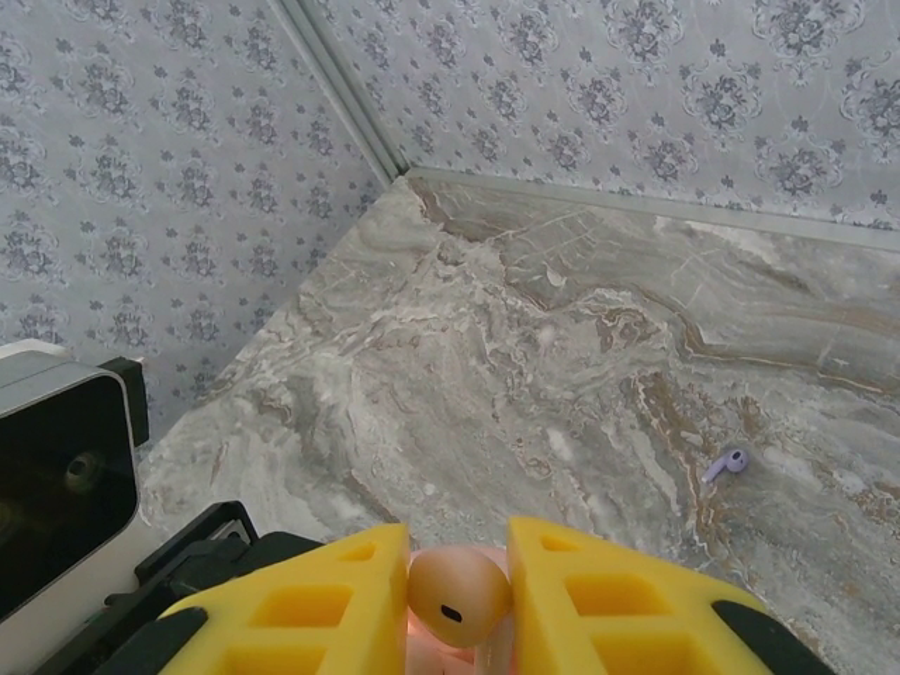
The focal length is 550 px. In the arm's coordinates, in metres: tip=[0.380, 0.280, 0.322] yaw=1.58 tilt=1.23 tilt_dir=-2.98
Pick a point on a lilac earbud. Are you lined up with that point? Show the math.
Lilac earbud: pixel (736, 457)
Going straight down, the gripper lands at: (467, 554)
Offset right in the picture: about 0.083 m
Offset up in the picture: about 0.153 m
Picture right, in the arm's axes = (cos(yaw), sin(yaw)) = (cos(1.58), sin(1.58)) = (-0.009, 1.000)
Picture up, in the arm's axes = (-sin(yaw), cos(yaw)) = (-1.000, -0.009)
Move = offset right * picture right + offset up * picture up = 0.083 * (-0.009, 1.000) + 0.153 * (-1.000, -0.009) = (-0.154, 0.082) m
Goal = tip + move = (0.380, 0.280) + (-0.154, 0.082) = (0.226, 0.362) m
Length of the move = sqrt((-0.154)^2 + 0.082^2) = 0.174 m
Lined up (within 0.02 m)? 0.174 >= 0.02, so no
